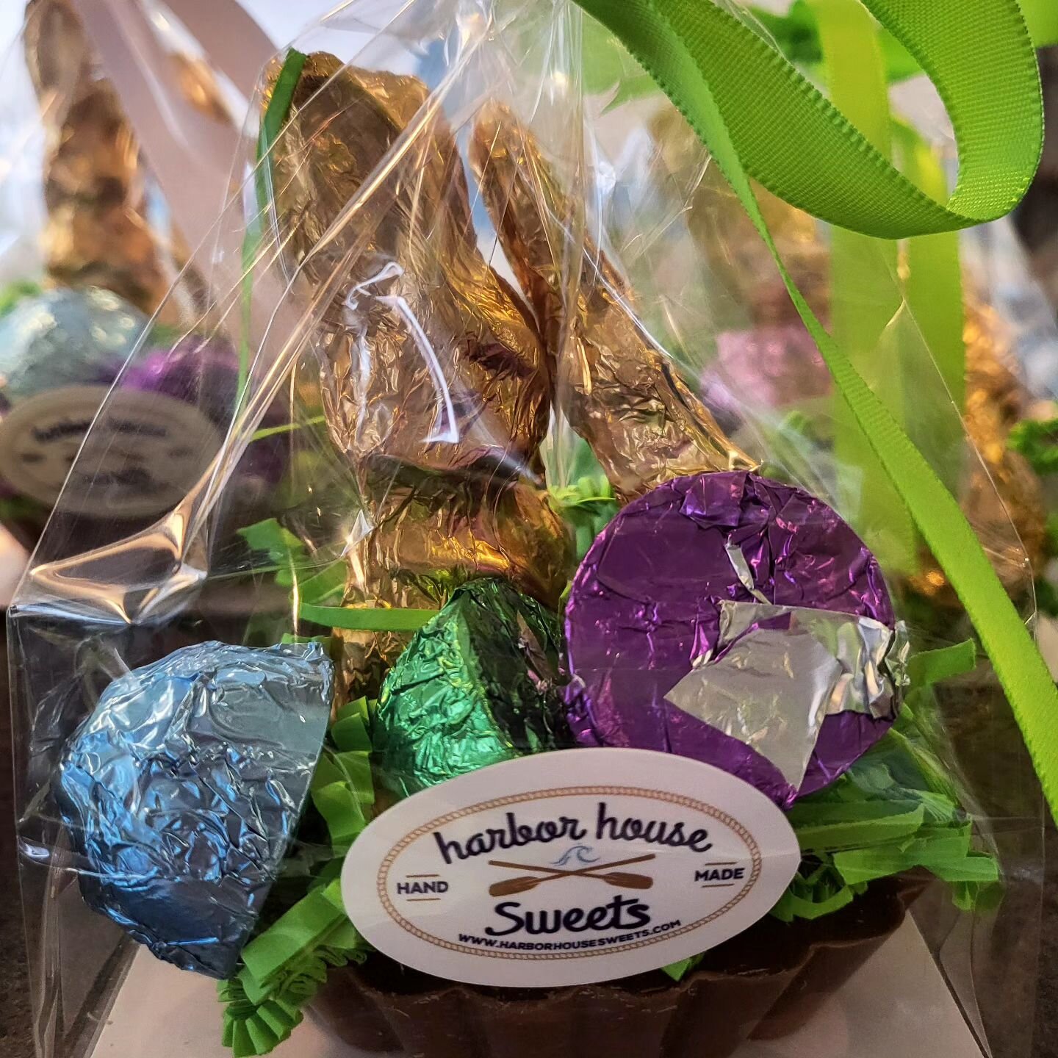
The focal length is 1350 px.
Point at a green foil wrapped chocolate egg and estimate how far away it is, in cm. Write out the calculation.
Pixel: (470, 690)
Opposite edges: (387, 785), (542, 607)
Apparent size = sqrt((542 - 387)^2 + (785 - 607)^2) = 236 px
Actual size: about 2.5 cm
Distance from the camera = focal length * actual size / apparent size = 1350 * 2.5 / 236 = 14.3 cm
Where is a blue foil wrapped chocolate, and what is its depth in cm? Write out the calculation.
Pixel: (194, 791)
Opposite edges: (139, 940), (251, 649)
Apparent size = sqrt((251 - 139)^2 + (940 - 649)^2) = 312 px
Actual size: about 3.2 cm
Distance from the camera = focal length * actual size / apparent size = 1350 * 3.2 / 312 = 13.8 cm
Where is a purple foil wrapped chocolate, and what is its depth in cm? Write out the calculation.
Pixel: (683, 618)
Opposite edges: (576, 580), (899, 685)
Apparent size = sqrt((899 - 576)^2 + (685 - 580)^2) = 340 px
Actual size: about 3.6 cm
Distance from the camera = focal length * actual size / apparent size = 1350 * 3.6 / 340 = 14.3 cm
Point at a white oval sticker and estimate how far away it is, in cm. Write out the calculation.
Pixel: (567, 867)
Opposite edges: (342, 892), (796, 841)
Apparent size = sqrt((796 - 342)^2 + (892 - 841)^2) = 457 px
Actual size: about 4.8 cm
Distance from the camera = focal length * actual size / apparent size = 1350 * 4.8 / 457 = 14.2 cm
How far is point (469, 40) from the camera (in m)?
0.178
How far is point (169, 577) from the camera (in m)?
0.169
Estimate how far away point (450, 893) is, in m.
0.141
